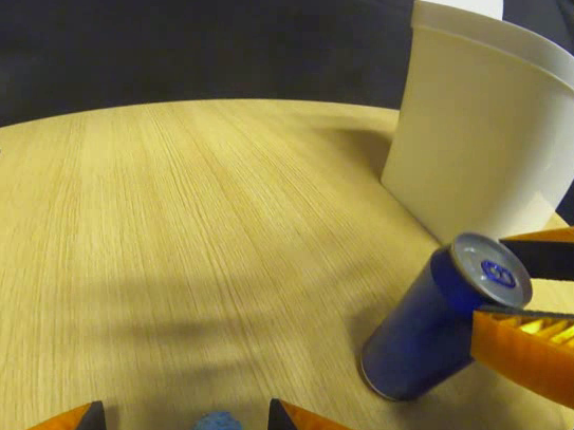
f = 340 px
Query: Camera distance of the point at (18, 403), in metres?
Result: 0.113m.
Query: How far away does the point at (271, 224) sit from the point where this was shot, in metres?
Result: 0.294m.
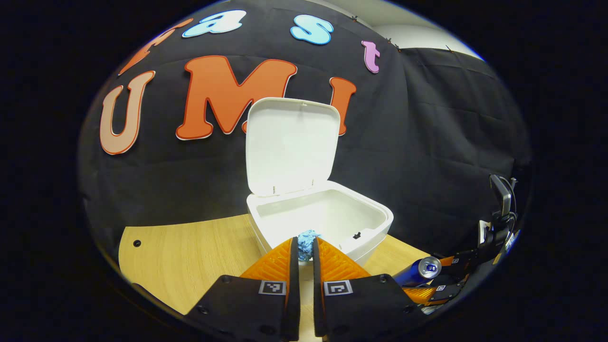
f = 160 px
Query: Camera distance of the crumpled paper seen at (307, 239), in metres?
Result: 0.143m.
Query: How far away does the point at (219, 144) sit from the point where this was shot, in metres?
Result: 0.424m.
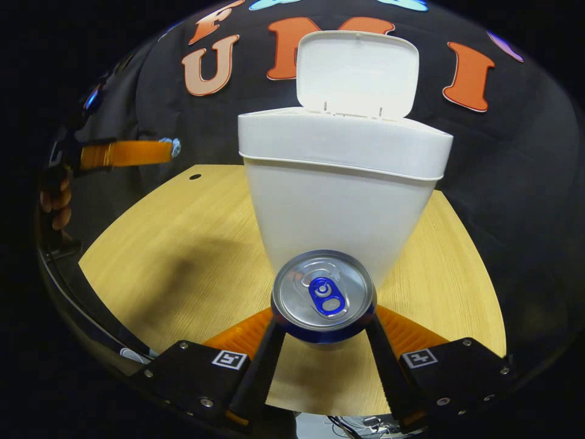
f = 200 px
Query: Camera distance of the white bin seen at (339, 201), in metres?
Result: 0.172m.
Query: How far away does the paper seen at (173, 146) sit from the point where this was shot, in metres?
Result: 0.194m.
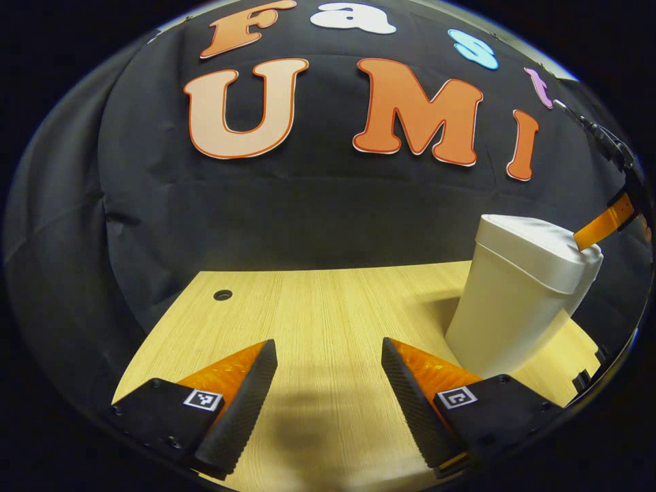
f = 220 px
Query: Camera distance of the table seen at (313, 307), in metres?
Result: 0.536m.
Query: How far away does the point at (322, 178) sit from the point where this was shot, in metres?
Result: 0.510m.
